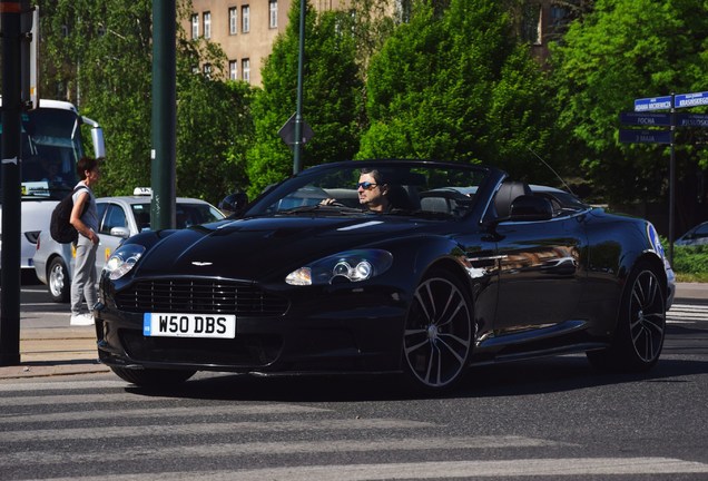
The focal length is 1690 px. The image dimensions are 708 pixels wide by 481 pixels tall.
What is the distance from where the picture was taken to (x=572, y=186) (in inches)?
2579

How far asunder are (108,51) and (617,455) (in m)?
55.2

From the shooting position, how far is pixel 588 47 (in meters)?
54.5

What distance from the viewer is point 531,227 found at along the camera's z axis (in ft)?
34.6

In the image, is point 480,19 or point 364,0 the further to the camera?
point 364,0

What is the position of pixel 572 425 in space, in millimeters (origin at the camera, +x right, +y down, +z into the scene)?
(1085, 919, 8375)

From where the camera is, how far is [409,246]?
30.8ft

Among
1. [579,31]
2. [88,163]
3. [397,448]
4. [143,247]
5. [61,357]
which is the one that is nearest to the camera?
[397,448]

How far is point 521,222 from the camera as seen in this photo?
10523mm

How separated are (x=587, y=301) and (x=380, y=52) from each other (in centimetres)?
5085

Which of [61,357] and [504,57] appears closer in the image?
[61,357]

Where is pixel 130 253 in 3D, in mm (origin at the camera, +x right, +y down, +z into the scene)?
(-1282, 74, 9695)

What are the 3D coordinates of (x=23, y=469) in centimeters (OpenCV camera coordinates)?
(-132, 91, 673)

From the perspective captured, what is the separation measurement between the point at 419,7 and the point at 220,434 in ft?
178

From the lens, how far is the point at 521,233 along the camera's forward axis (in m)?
10.4

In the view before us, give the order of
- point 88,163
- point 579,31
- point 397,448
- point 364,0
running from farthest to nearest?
point 364,0
point 579,31
point 88,163
point 397,448

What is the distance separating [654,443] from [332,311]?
6.69 feet

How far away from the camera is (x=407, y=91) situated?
194 ft

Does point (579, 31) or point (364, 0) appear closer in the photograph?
point (579, 31)

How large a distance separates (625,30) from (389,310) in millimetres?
45253

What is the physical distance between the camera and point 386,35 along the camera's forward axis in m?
68.8

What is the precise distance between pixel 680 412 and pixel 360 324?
1.78 m

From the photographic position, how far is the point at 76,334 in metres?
15.2
